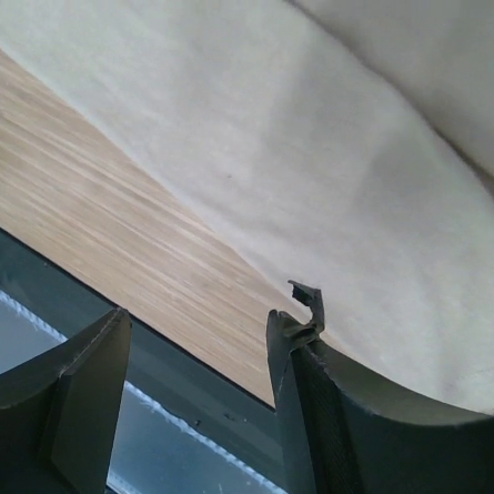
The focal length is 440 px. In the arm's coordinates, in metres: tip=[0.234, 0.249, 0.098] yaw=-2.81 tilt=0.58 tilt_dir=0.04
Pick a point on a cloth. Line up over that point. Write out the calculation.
Cloth: pixel (298, 154)
Where the gripper would land: (297, 201)
Offset right in the image ≈ -0.003 m
Offset up in the image ≈ 0.023 m
Image right, in the arm's axes = (cos(yaw), sin(yaw)) = (cos(-2.81), sin(-2.81)) = (-0.946, -0.326)
Image up, in the arm's axes = (-sin(yaw), cos(yaw)) = (0.326, -0.946)
Move = offset right · image right + offset up · image up = -0.003 · (-0.946, -0.326) + 0.023 · (0.326, -0.946) = (0.010, -0.021) m
Goal = tip + move = (0.234, 0.249) + (0.010, -0.021) = (0.244, 0.228) m
Distance to move = √(0.010² + (-0.021)²) = 0.023 m
Lined up before the move (within 0.02 m)? 0.023 ≥ 0.02, so no
